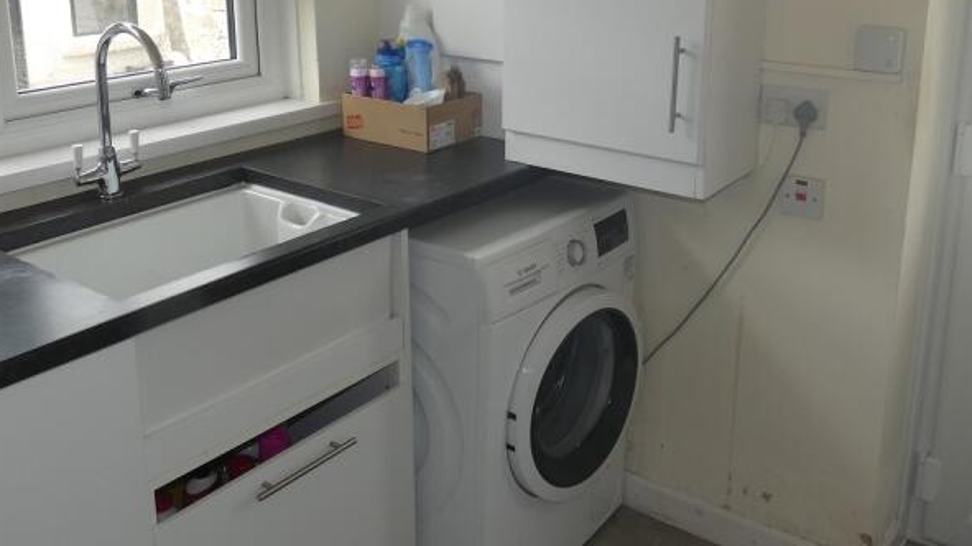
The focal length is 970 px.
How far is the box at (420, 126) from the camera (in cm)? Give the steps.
Opposite edges: (341, 124), (480, 122)
Real size ≈ 36.1 cm
Size in pixels = √((480 − 341)² + (124 − 122)²) = 139 px
Distance from the camera = focal length × real size / size in pixels = 970 × 36.1 / 139 = 251.9 cm
